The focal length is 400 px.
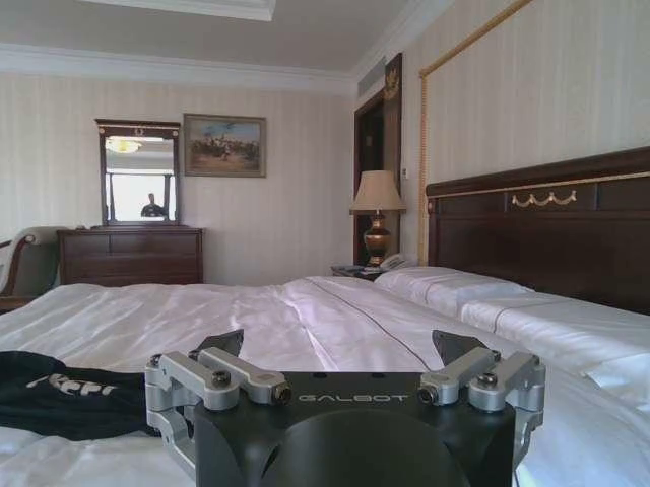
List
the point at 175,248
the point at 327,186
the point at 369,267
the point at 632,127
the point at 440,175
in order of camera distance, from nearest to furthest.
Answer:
the point at 632,127
the point at 440,175
the point at 369,267
the point at 175,248
the point at 327,186

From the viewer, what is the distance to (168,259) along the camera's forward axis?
342.7 centimetres

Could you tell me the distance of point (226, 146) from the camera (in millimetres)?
3929

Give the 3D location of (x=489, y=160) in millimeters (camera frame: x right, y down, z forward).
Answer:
(875, -447, 2068)

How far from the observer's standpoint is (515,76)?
187.3cm

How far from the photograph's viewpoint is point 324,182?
13.727ft

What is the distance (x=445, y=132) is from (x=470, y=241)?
758 millimetres

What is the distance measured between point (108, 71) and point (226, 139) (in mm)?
1216

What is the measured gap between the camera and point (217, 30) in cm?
320.7

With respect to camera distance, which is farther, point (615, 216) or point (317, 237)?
point (317, 237)

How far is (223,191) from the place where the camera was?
3.96 m

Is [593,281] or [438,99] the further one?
[438,99]

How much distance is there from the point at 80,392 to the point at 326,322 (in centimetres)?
67.0

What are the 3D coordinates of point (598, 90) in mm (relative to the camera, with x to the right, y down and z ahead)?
(1023, -575, 1456)

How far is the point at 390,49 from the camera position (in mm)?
3270

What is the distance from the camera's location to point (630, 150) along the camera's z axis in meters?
1.28

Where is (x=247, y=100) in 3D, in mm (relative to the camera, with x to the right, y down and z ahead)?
(-734, -1452, 3956)

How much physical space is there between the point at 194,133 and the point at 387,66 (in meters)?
1.91

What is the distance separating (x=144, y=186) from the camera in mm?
3758

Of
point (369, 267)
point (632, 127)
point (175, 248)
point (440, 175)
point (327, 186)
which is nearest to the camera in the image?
point (632, 127)

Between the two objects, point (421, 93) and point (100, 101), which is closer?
point (421, 93)

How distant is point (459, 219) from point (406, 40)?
1588 millimetres

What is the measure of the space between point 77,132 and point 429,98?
10.200ft
